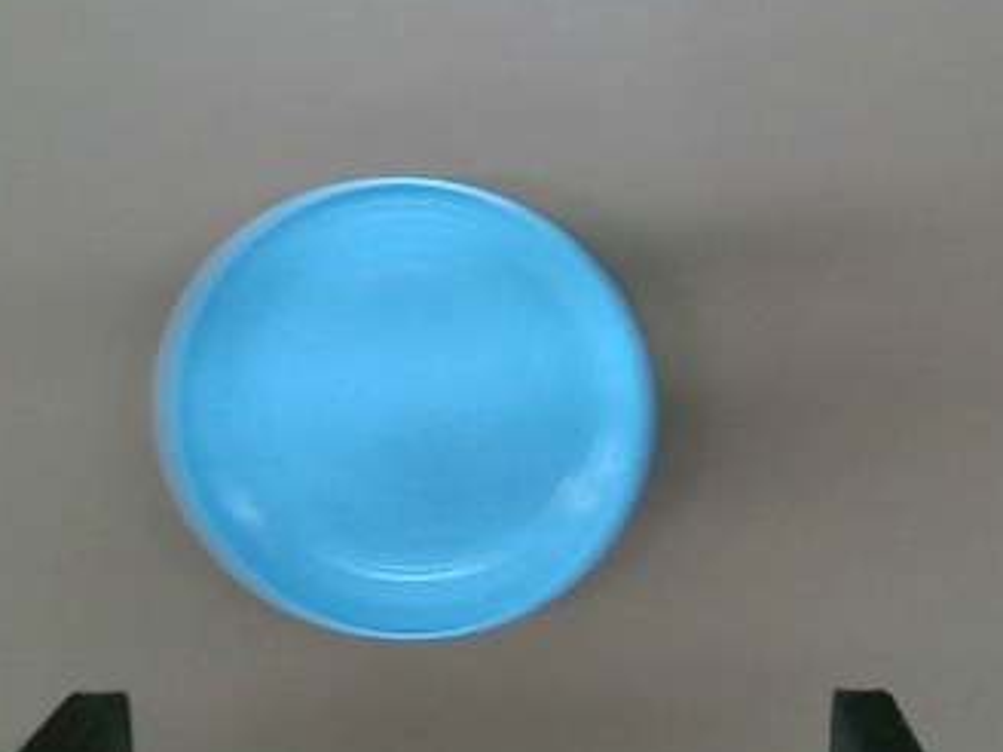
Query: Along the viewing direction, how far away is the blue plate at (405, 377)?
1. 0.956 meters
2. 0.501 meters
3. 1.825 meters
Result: 2
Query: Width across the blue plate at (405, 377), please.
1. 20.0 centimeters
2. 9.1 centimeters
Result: 1
